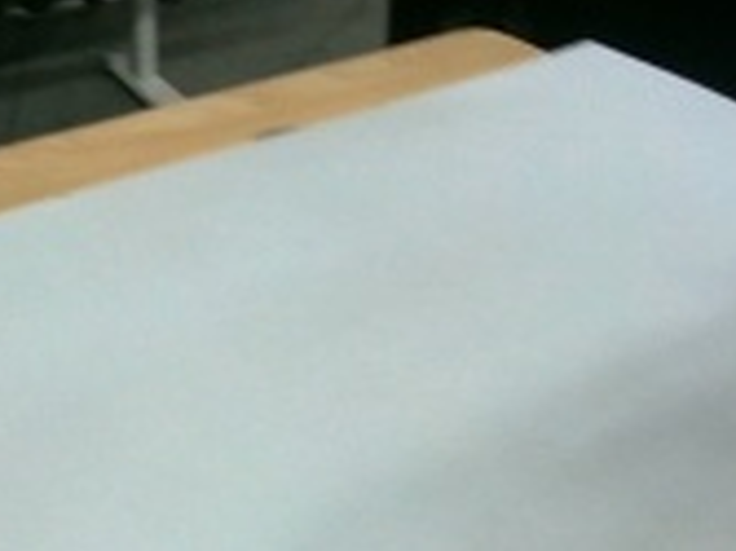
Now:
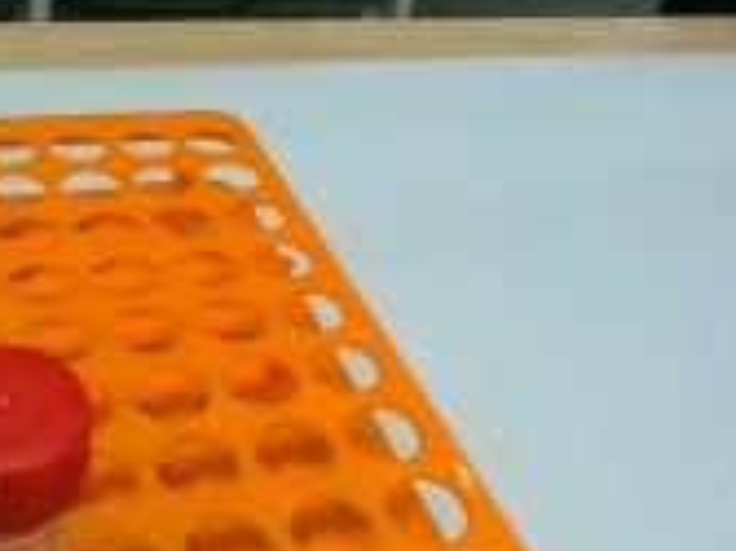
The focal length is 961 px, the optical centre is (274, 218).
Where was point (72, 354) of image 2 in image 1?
out of view
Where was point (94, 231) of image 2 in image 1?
out of view
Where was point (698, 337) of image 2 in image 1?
[297, 540]
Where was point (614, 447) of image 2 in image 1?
out of view
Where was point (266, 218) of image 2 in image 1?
out of view
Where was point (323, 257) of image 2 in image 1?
out of view
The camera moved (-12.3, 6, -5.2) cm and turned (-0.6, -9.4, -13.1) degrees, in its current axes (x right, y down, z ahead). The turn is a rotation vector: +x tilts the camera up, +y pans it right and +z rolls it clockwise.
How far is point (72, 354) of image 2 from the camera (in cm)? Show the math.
Same point in image 1: out of view, so can't triangulate
Depth by eye ~ 23.2 cm
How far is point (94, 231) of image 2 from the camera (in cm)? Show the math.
Same point in image 1: out of view, so can't triangulate
Depth by eye ~ 27.7 cm
